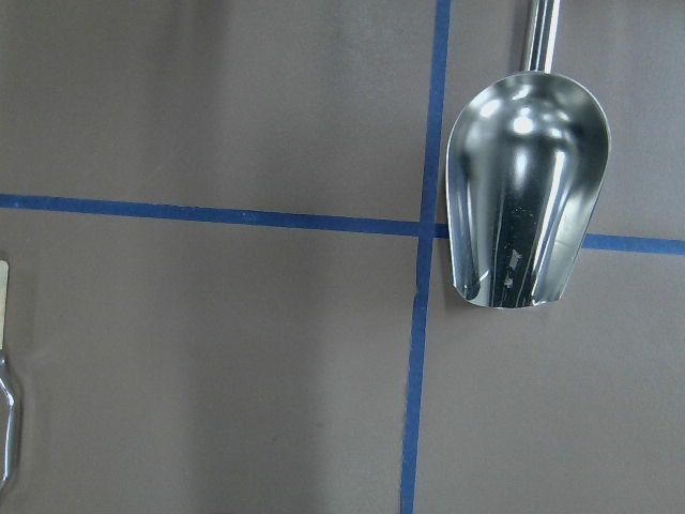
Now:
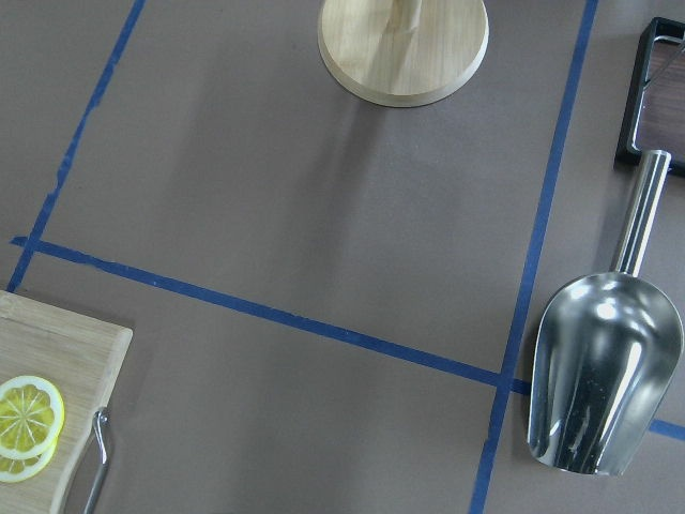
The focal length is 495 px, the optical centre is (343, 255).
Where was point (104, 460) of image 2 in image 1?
[12, 404]
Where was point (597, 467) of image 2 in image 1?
[534, 297]
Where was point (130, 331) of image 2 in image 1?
[4, 263]
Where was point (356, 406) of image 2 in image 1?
[271, 289]
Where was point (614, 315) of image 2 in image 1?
[532, 127]
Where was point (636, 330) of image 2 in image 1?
[558, 137]
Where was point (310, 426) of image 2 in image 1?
[226, 321]
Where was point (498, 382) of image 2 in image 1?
[419, 231]
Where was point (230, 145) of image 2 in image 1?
[60, 22]
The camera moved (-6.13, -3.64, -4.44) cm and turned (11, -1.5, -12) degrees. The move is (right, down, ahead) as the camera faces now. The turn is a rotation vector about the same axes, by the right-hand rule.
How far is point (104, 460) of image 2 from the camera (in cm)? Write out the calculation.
Match in image 1: (12, 404)
Lens distortion: small
Corrected for the turn = (12, 404) rotated by (-11, 1.5, 12) degrees = (-25, 433)
Parallax in x = -25 − 104 = -129 px
Pixels from centre = -25 − 343 = -368 px
Depth = (focal length × move right − pixels from centre × move ahead) / parallax = (495 × (-6.13) − (-368) × (-4.44)) / (-129) = (-3034.35 − 1633.92) / (-129) = -4668.27 / (-129) = 36.2 cm
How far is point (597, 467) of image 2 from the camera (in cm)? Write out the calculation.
Match in image 1: (534, 297)
Lens distortion: small
Corrected for the turn = (534, 297) rotated by (-11, 1.5, 12) degrees = (534, 439)
Parallax in x = 534 − 597 = -63 px
Pixels from centre = 534 − 343 = 191 px
Depth = (focal length × move right − pixels from centre × move ahead) / parallax = (495 × (-6.13) − 191 × (-4.44)) / (-63) = (-3034.35 − (-848.04)) / (-63) = -2186.31 / (-63) = 34.7 cm
